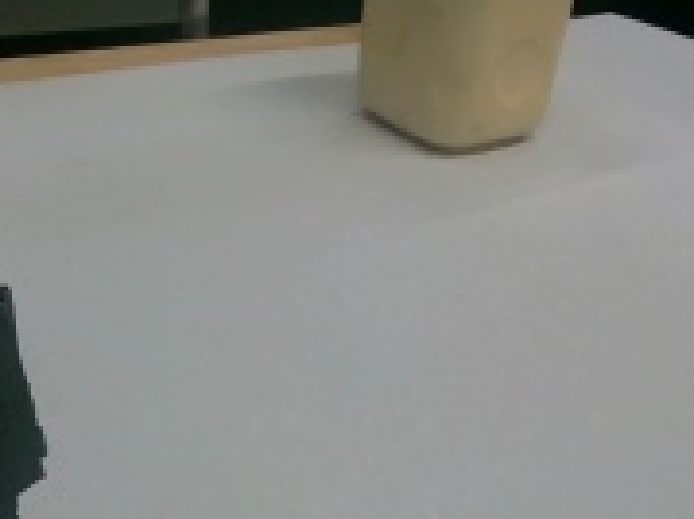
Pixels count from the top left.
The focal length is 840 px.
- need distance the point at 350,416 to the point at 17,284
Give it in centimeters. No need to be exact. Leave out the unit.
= 12
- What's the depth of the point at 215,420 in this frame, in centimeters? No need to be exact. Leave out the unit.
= 23
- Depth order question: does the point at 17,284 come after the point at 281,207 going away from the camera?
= No
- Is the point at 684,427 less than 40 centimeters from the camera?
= Yes
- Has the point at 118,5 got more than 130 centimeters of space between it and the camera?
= Yes
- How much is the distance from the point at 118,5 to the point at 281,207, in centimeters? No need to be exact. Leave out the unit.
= 166
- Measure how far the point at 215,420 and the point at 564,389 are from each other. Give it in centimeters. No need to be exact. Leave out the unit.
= 11
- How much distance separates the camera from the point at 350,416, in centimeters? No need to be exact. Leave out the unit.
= 24
